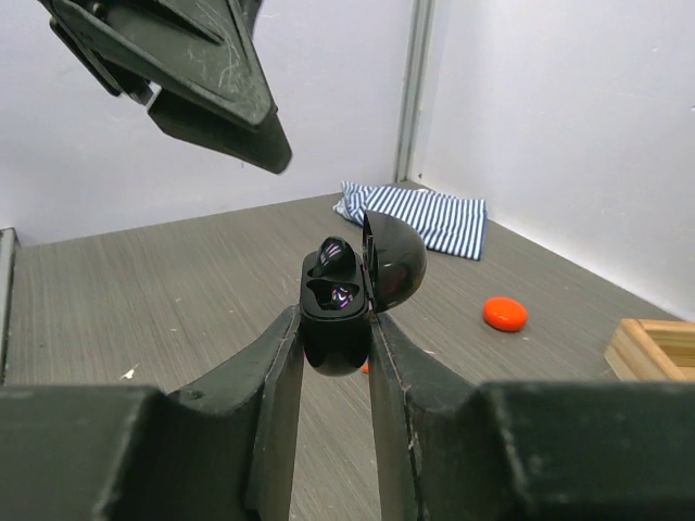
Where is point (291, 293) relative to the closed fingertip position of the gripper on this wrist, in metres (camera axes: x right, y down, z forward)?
(-0.060, 0.017, 0.378)

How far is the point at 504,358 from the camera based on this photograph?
17.62 inches

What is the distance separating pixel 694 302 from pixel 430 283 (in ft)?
1.105

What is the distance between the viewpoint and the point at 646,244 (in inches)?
22.54

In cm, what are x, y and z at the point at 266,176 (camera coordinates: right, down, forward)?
(-14.1, -16.7, 79.9)

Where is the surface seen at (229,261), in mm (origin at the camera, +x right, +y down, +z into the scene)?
(-154, -6, 587)

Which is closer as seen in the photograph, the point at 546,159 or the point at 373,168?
the point at 546,159

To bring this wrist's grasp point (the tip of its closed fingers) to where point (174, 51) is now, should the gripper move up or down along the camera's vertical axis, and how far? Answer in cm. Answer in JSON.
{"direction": "up", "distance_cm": 9.7}

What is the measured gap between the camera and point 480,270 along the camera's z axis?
0.601 metres

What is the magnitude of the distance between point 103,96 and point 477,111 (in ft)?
1.982

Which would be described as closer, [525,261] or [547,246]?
[525,261]

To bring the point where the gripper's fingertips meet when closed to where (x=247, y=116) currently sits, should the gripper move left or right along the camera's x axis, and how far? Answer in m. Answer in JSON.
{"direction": "left", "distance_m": 0.032}

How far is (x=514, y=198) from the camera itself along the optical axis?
28.97 inches

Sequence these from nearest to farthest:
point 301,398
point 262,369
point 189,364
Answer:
1. point 262,369
2. point 301,398
3. point 189,364

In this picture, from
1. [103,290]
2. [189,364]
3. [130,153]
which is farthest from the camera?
[130,153]

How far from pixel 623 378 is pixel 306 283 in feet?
1.397

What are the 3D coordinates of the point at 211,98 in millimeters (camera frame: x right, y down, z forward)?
(-48, -61, 155)

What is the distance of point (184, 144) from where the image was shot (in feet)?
2.265

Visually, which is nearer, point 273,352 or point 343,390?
point 273,352

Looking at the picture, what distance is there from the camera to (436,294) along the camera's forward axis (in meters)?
0.545

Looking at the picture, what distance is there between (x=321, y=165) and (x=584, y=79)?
461 mm

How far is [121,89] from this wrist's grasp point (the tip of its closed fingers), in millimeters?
145

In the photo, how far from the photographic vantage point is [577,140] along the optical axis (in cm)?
62.0

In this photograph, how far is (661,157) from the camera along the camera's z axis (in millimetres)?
534

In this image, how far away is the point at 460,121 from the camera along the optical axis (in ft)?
2.617

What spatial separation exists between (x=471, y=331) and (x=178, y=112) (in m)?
0.389

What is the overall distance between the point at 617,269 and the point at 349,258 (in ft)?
2.027
